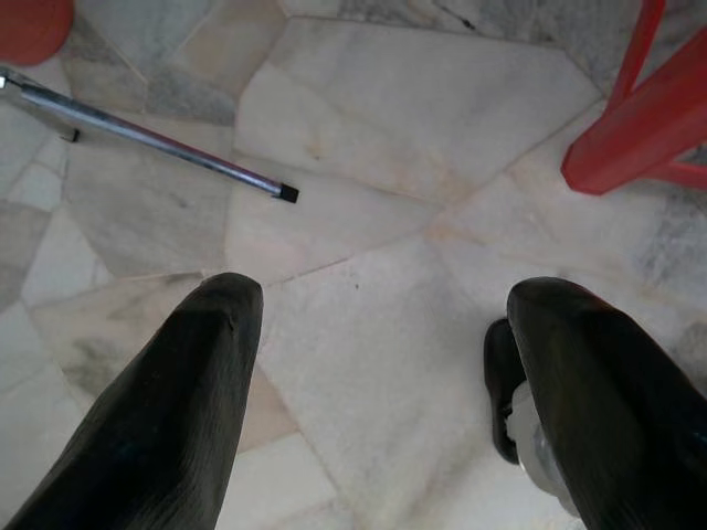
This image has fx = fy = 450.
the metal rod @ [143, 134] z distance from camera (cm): 53
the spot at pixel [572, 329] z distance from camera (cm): 8
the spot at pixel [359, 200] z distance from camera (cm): 68
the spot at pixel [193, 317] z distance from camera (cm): 7
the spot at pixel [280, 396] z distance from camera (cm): 69
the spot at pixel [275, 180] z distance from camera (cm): 70
